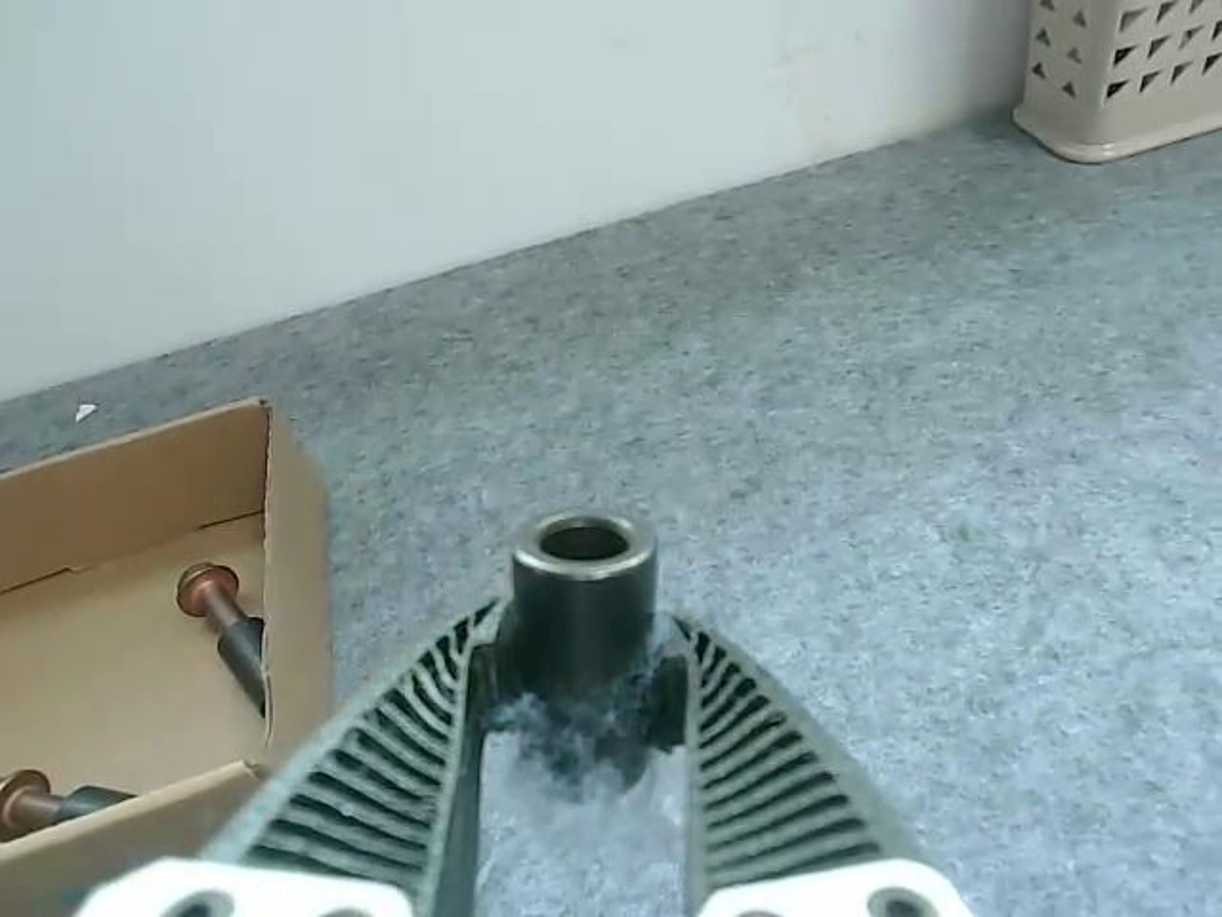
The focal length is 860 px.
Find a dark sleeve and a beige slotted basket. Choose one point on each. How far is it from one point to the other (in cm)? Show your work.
Dark sleeve: at (581, 600), depth ≈ 10.2 cm
Beige slotted basket: at (1125, 67), depth ≈ 38.7 cm
Gap in the image plane ≈ 29.8 cm
Depth gap = 38.7 - 10.2 = 28.5 cm
Distance = sqrt(gap in the image plane^2 + depth gap^2) = sqrt(29.8^2 + 28.5^2) = 41.2 cm
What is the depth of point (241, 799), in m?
0.218
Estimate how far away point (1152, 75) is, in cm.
39.3
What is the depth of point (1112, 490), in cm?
28.6
